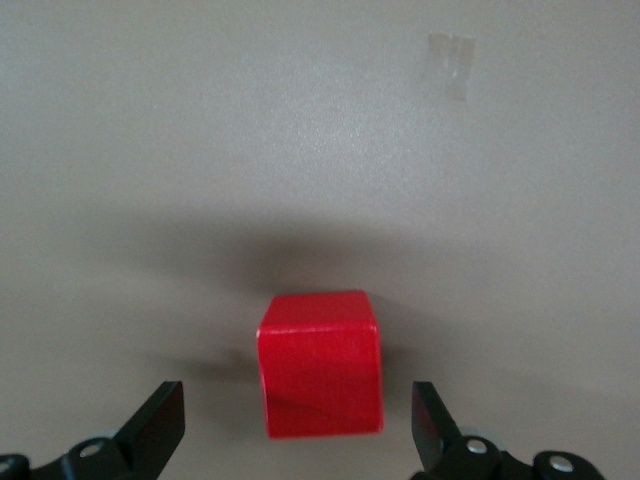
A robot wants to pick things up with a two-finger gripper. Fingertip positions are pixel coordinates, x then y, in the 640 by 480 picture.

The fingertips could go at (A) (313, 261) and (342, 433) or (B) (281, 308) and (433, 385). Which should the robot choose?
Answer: A

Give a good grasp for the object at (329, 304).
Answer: [[246, 356], [396, 347]]

